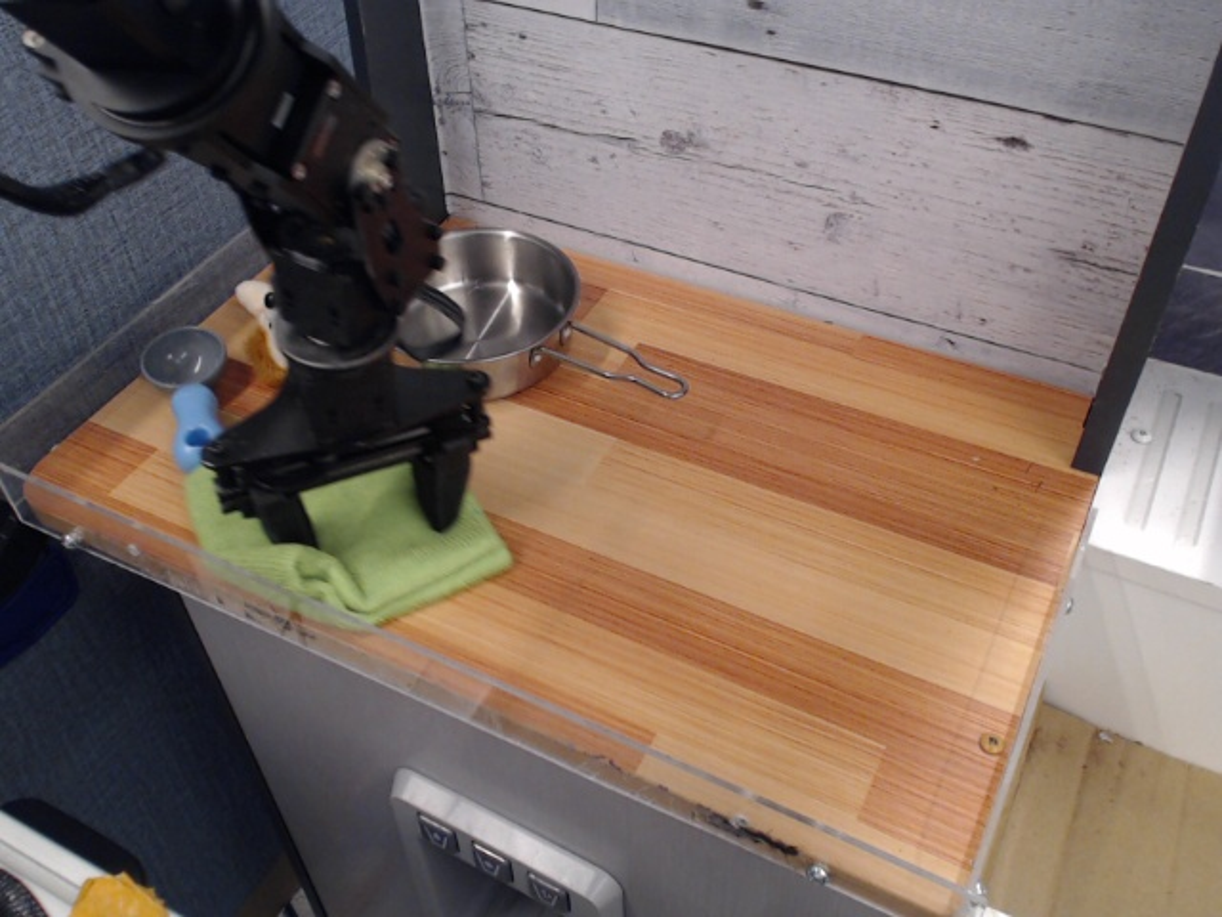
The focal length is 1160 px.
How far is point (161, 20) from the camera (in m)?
0.23
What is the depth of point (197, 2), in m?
0.24
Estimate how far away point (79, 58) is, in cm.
23.9
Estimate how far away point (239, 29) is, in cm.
24.3
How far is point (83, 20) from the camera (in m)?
0.22
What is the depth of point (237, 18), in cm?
24.3
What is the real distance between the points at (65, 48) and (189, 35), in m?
0.03
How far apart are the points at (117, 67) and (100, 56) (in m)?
0.005
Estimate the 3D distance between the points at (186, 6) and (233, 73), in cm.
1.7
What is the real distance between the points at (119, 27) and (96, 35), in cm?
0.9
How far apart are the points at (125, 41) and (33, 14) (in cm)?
1.6
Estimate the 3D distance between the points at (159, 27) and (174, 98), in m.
0.02
